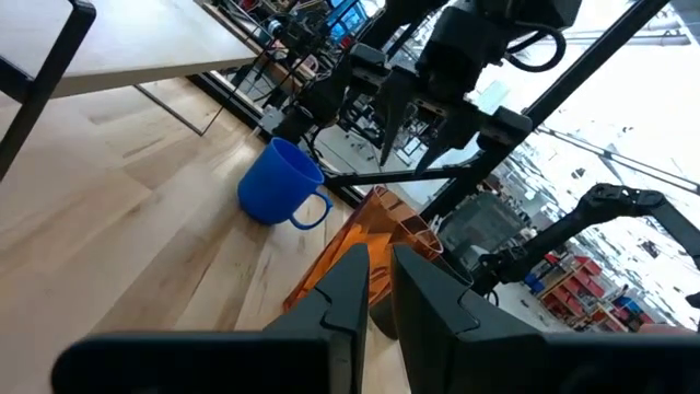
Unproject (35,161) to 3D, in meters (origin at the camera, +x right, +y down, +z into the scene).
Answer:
(-0.267, -0.033, 0.295)

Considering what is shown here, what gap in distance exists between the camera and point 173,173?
424mm

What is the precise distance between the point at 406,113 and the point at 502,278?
2.278 ft

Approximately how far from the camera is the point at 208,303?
0.312 meters

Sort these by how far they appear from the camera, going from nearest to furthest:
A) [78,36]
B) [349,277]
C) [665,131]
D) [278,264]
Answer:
[349,277] → [78,36] → [278,264] → [665,131]

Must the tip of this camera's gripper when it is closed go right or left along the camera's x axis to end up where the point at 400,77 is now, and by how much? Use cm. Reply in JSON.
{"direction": "right", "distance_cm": 3.7}

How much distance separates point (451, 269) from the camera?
0.487m

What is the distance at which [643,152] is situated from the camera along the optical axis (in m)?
3.726

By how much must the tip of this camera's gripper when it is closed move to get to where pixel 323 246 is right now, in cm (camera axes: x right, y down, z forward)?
(-5.7, 5.5, 45.1)

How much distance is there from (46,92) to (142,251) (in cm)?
20.1

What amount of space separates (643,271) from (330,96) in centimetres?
432.1

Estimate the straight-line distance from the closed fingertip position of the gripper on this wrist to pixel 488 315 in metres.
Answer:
0.048

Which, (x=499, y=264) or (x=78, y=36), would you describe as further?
(x=499, y=264)

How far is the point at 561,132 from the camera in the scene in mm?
4147

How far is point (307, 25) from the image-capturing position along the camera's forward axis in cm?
180.0

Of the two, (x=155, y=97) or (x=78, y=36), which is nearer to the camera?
(x=78, y=36)

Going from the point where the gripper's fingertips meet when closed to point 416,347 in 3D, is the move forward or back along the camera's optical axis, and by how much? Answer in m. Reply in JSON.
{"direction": "back", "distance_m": 0.032}

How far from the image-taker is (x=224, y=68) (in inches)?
15.02

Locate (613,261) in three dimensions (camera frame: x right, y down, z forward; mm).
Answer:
(2805, 657, 3776)

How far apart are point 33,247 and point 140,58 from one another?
152 mm

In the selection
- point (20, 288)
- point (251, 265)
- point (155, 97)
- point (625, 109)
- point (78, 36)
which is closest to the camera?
point (78, 36)

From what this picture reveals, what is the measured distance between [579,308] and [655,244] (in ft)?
3.276

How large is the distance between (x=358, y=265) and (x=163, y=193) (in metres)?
0.363

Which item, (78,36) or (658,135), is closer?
(78,36)

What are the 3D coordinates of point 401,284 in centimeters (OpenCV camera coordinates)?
(1.2, 2.1, 8.8)

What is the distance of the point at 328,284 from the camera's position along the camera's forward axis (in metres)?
0.077

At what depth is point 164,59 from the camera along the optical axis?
0.787ft
